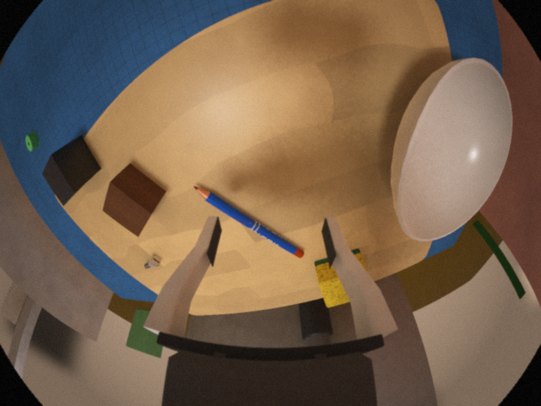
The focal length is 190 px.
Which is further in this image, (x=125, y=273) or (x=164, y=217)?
(x=125, y=273)

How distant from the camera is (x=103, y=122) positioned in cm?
10.5

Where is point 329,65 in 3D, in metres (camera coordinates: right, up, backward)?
(0.038, 0.089, -0.095)

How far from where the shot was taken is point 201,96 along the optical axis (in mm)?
107

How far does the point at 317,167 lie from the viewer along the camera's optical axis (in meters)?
0.142

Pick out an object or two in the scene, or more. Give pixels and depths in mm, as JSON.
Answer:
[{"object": "bolt", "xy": [152, 262], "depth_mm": 199}, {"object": "cube", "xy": [70, 169], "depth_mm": 95}, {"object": "pen", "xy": [249, 222], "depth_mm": 164}, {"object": "bowl", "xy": [450, 148], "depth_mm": 121}, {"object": "sponge", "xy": [332, 281], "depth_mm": 189}, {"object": "block", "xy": [132, 198], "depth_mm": 118}]

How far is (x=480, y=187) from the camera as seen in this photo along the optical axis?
0.110 m

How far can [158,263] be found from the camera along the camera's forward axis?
20.6cm

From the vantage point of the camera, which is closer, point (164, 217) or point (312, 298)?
point (164, 217)

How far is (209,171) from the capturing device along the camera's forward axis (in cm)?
14.1

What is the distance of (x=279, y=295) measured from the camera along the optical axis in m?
0.275

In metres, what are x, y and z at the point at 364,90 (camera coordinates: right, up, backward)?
(0.065, 0.078, -0.104)

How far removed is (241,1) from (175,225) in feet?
0.655

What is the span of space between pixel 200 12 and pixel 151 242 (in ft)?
0.759

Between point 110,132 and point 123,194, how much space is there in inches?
2.29

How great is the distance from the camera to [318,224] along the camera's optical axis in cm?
17.9

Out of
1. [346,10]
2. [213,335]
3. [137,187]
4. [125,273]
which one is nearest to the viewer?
[346,10]

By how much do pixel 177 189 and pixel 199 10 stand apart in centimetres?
14.2
